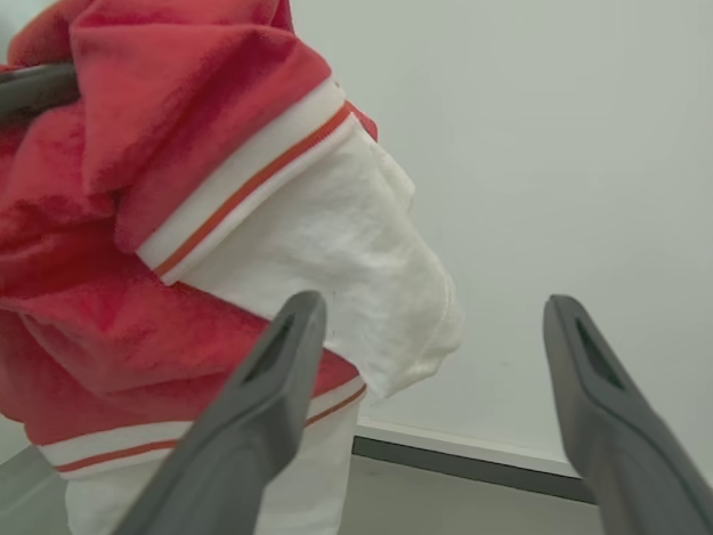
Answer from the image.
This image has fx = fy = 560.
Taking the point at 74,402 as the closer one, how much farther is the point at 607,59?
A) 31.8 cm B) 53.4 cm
A
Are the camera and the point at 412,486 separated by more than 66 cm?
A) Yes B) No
A
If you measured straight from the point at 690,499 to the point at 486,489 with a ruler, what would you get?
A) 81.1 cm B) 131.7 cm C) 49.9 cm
A
